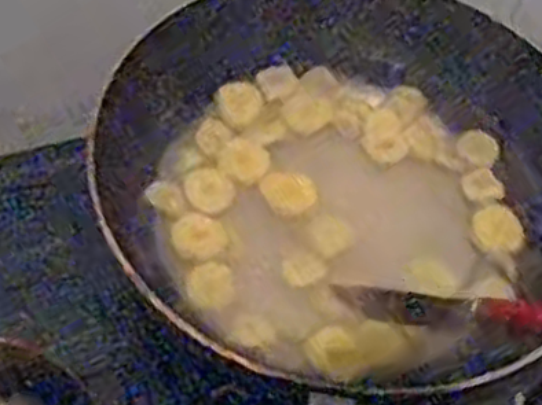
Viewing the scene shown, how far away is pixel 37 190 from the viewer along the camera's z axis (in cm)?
59.2

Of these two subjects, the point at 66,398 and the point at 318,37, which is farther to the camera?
the point at 318,37

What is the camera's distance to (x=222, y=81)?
58.9 centimetres

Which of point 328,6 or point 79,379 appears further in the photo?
point 328,6

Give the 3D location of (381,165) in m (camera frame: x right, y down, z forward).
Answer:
(0.068, -0.023, 0.587)

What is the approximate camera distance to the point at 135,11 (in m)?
0.657

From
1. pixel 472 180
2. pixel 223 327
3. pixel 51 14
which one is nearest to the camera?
pixel 223 327

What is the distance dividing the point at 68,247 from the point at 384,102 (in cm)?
21.8

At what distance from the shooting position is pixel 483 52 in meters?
0.584

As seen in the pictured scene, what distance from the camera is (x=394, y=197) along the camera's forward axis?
0.575 metres

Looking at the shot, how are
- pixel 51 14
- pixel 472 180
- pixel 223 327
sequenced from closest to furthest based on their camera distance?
pixel 223 327, pixel 472 180, pixel 51 14

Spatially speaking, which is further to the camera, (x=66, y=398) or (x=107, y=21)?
(x=107, y=21)

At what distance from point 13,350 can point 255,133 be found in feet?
0.635

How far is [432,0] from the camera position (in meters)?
0.590

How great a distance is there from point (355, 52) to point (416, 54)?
0.124 ft

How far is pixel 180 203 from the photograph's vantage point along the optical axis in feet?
1.784

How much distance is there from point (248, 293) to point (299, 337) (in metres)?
0.039

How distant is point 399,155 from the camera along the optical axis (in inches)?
23.18

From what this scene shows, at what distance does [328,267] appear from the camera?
1.757ft

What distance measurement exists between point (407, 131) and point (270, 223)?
113 millimetres

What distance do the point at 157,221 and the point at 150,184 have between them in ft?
0.081

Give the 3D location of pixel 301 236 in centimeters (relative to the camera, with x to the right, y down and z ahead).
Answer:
(1.8, 2.0, 54.5)

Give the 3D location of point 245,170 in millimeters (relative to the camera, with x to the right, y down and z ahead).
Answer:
(-15, -19, 566)
